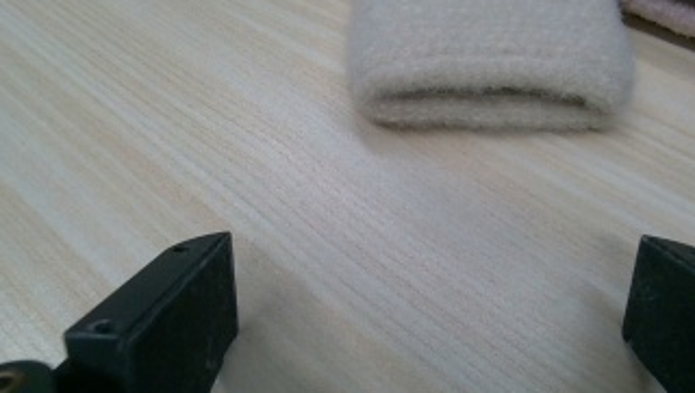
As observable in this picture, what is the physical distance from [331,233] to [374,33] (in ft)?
0.171

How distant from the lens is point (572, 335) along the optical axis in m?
0.095

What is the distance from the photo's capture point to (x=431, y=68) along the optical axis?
0.369 ft

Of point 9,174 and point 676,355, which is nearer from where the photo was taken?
point 676,355

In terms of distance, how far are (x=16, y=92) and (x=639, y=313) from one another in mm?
168

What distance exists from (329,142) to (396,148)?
18 millimetres

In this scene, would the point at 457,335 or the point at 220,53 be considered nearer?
the point at 457,335

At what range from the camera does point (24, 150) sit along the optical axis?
13.2 centimetres

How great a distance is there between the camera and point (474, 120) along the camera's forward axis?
0.407ft

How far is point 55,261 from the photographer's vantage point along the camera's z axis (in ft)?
0.374

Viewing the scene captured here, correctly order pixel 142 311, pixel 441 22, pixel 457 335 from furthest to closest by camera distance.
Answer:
pixel 441 22 > pixel 457 335 > pixel 142 311

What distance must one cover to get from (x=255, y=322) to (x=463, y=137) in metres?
0.070

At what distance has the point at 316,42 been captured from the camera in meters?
0.147

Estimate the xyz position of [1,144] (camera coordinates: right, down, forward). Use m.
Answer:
(-0.092, -0.014, 0.134)

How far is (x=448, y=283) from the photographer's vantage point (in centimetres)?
10.4

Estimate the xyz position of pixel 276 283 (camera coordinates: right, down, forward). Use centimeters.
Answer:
(-1.6, 2.0, 10.7)

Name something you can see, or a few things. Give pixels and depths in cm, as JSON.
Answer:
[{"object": "cream ribbed cuff", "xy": [483, 53], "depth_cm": 11.2}]

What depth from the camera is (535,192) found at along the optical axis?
114 mm
